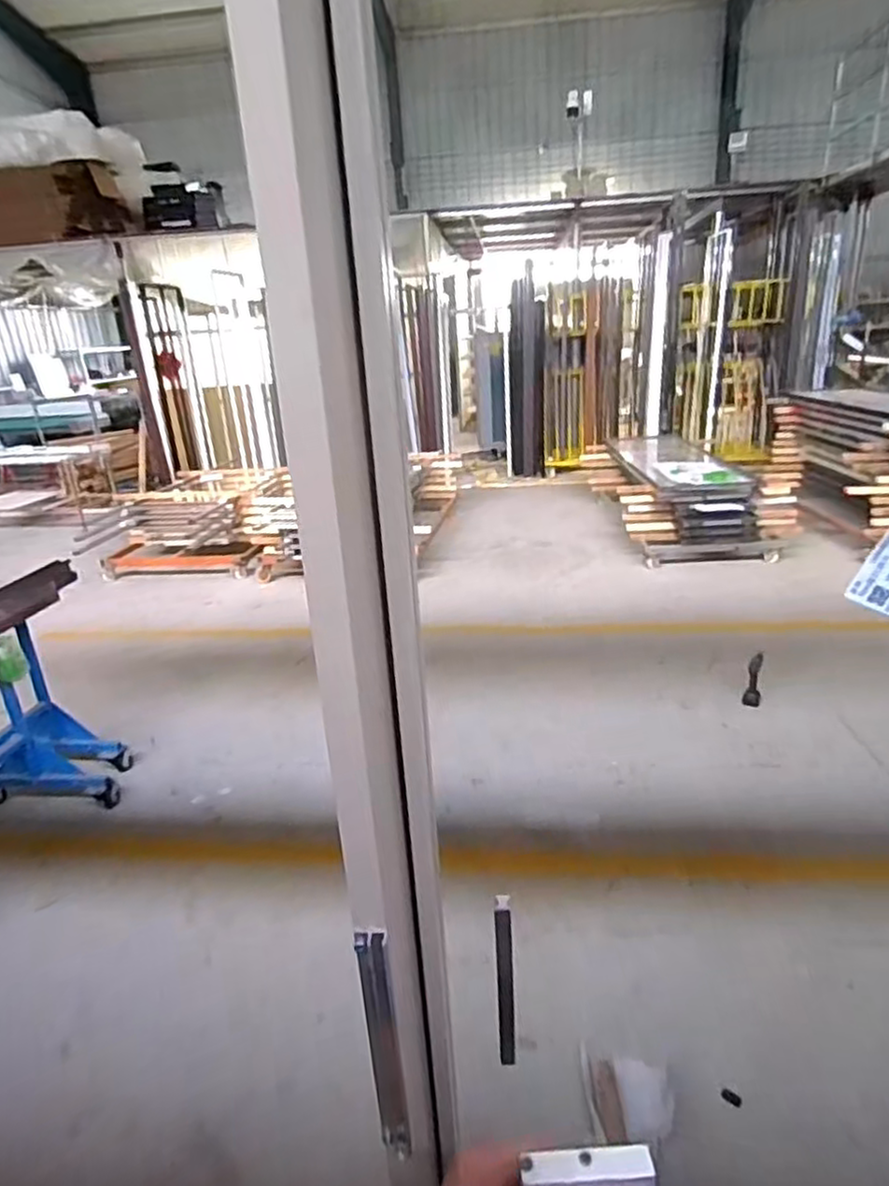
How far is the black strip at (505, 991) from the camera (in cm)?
53.5
